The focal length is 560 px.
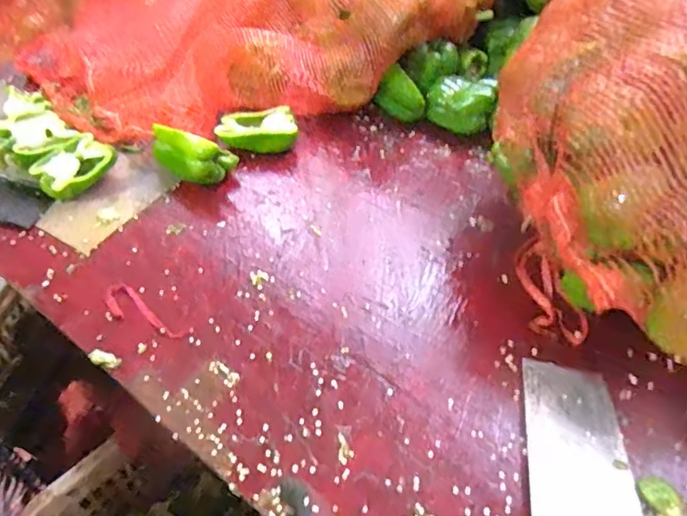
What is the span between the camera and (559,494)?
48.2 centimetres

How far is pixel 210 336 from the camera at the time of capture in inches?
22.16

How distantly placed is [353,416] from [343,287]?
15.1 centimetres

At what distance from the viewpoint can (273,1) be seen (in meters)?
0.915

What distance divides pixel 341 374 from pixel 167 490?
289 millimetres

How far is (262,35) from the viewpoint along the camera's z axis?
0.812m

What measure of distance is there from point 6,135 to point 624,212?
0.740 meters

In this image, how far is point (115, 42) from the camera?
3.056ft

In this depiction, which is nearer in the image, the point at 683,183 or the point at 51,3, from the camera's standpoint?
the point at 683,183

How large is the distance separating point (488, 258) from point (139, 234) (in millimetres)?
407

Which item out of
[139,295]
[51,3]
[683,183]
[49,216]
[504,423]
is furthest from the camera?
[51,3]

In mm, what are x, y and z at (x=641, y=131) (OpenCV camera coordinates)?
(236, -99, 484)

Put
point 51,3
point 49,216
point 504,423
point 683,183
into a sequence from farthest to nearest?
point 51,3
point 49,216
point 504,423
point 683,183

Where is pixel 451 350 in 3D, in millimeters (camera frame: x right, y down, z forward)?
(106, 94, 574)

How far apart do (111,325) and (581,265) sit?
1.527 feet

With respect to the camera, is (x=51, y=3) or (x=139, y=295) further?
(x=51, y=3)

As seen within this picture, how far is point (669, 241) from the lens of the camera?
486mm

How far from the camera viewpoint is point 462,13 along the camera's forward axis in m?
0.833

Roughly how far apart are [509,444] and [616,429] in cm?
10.4

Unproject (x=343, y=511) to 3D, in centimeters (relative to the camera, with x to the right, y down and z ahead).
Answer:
(-0.1, 21.0, 45.6)

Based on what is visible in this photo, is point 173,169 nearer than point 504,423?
No

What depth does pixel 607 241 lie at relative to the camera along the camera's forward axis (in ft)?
1.692

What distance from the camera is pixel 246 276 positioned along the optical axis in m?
0.621
